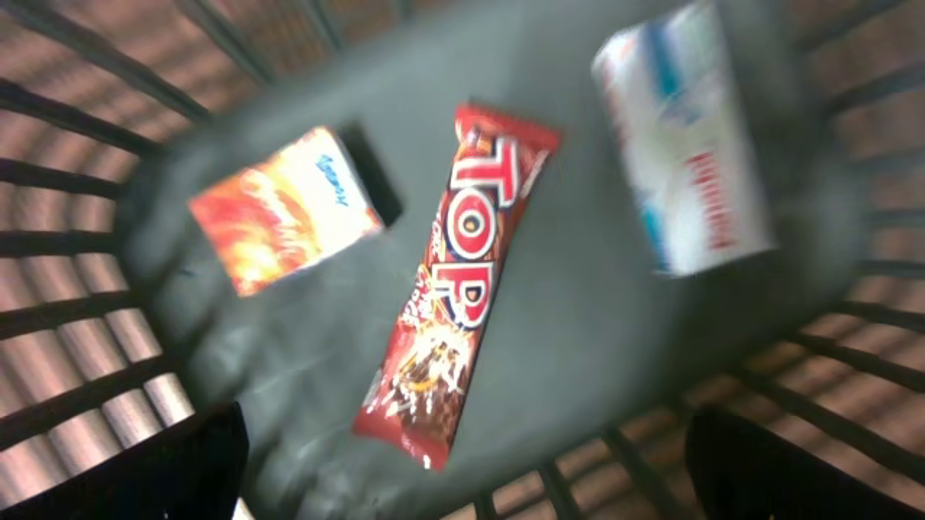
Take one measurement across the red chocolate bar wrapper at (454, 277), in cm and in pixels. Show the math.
Physical span ≈ 18.2 cm
Edge pixels: (396, 444), (511, 117)
Apparent span = sqrt((511 - 396)^2 + (444 - 117)^2) = 347 px
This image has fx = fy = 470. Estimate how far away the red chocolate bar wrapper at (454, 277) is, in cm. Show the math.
Distance = focal length * physical span / apparent span = 470 * 18.2 / 347 = 24.7 cm
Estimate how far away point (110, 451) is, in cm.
18.2
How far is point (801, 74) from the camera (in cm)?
25.2
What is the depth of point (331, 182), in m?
0.22
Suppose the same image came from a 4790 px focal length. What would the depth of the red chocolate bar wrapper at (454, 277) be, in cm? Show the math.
Distance = focal length * physical span / apparent span = 4790 * 18.2 / 347 = 251.2 cm
